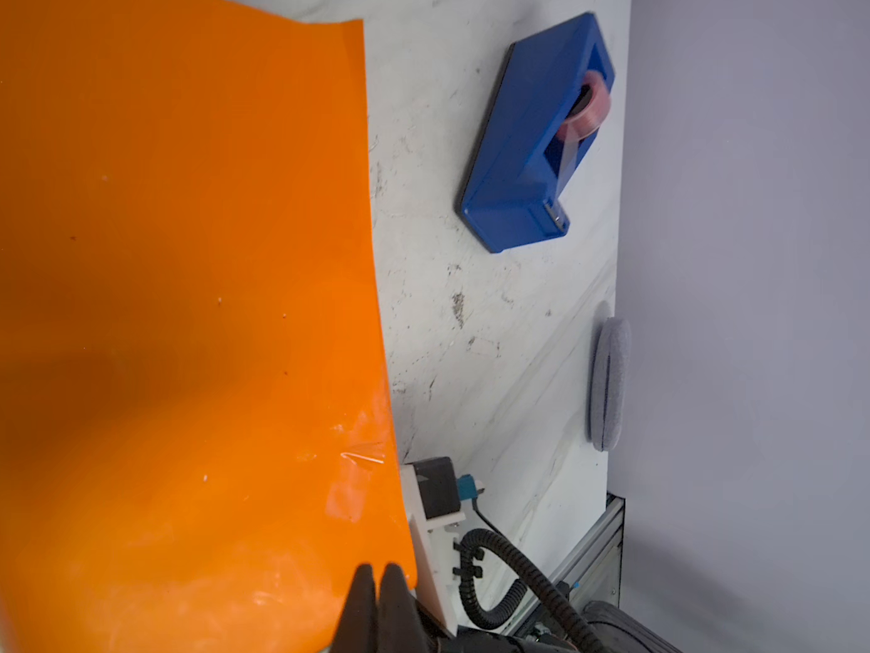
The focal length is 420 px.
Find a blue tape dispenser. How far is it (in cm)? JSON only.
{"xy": [533, 140], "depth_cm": 29.3}
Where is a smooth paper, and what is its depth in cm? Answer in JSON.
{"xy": [116, 304], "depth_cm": 11.9}
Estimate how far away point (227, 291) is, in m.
0.14
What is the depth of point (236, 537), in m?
0.14
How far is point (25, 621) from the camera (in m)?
0.12
